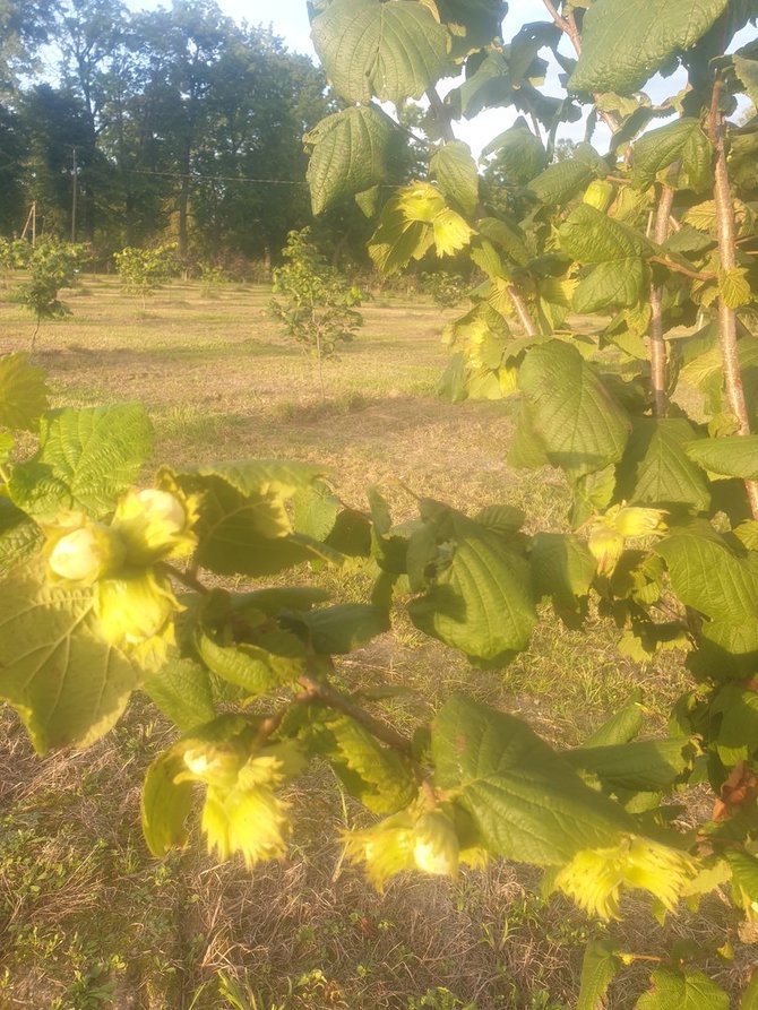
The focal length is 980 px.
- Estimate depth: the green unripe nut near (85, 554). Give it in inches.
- Close to 16.3 inches.
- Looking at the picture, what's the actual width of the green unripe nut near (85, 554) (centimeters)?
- About 2.4 centimeters.
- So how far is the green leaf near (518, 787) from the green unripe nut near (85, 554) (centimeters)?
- They're about 21.4 centimeters apart.
